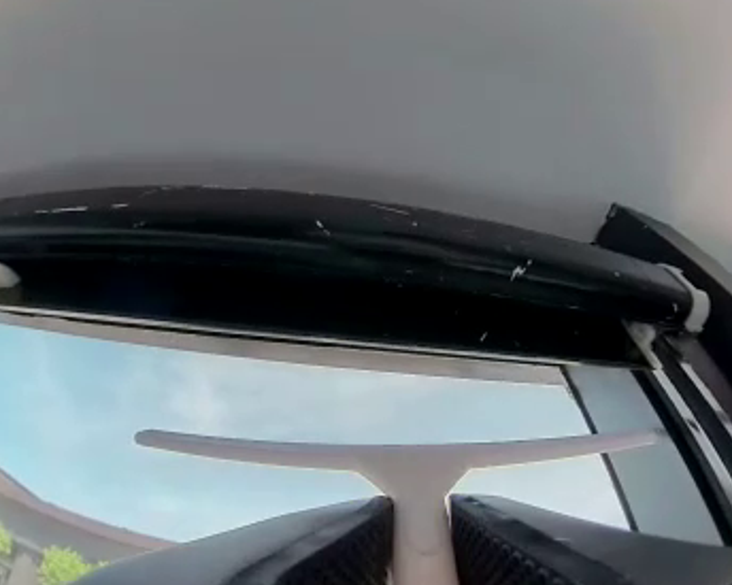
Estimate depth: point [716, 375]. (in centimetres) 10.5cm
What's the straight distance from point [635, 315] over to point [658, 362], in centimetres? 3.1cm
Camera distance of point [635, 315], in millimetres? 133mm
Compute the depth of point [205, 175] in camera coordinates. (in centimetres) 26.0cm
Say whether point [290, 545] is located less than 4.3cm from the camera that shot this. no
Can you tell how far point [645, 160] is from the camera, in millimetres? 209mm
